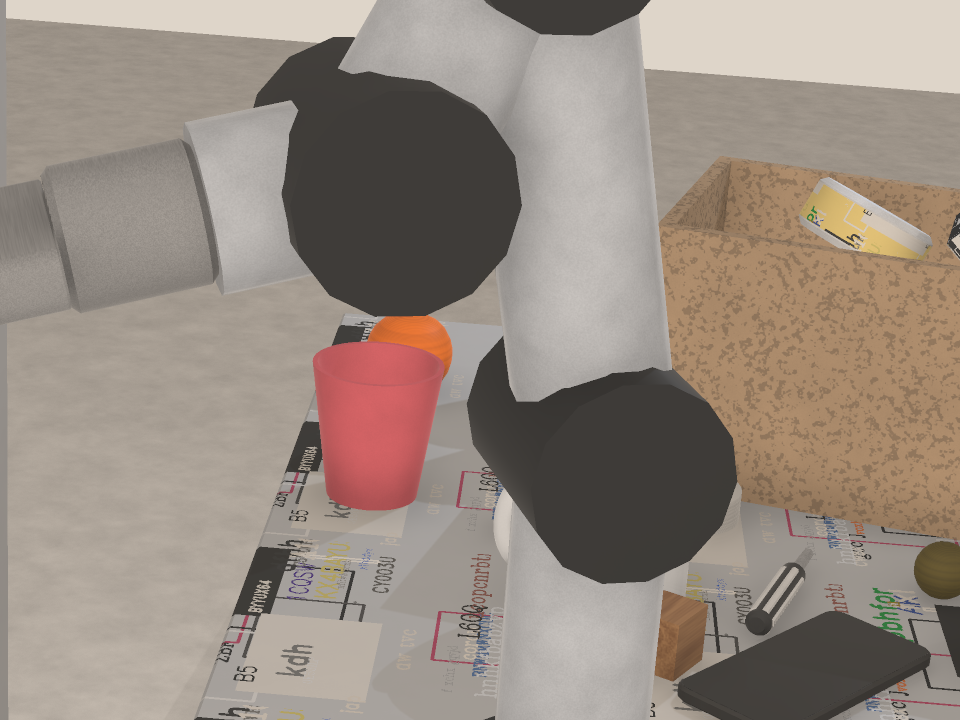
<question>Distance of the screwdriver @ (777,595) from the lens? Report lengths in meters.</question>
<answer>Approximately 1.22 m.</answer>
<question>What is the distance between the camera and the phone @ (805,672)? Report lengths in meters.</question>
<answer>Approximately 1.15 m.</answer>
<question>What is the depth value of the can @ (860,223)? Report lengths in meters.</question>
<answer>Approximately 1.40 m.</answer>
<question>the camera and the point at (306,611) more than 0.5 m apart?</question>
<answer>Yes.</answer>
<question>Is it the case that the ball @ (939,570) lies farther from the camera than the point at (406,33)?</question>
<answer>Yes.</answer>
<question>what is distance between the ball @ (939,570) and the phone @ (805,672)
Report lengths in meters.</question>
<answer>Approximately 0.14 m.</answer>
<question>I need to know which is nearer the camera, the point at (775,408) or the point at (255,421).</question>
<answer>The point at (775,408).</answer>
